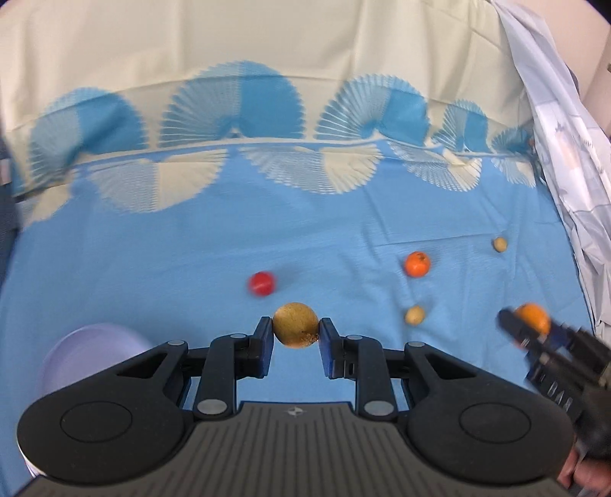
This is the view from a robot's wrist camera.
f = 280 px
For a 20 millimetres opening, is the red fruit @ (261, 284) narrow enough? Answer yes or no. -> No.
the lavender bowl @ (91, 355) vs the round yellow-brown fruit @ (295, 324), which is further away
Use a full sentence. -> Between the lavender bowl @ (91, 355) and the round yellow-brown fruit @ (295, 324), the one lying at greater depth is the lavender bowl.
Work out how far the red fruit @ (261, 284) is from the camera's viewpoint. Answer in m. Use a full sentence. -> The range from the camera to the red fruit @ (261, 284) is 0.338 metres.
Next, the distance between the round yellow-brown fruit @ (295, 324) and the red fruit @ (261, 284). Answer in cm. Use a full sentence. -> Measured in 3D, the distance from the round yellow-brown fruit @ (295, 324) to the red fruit @ (261, 284) is 20.9 centimetres.
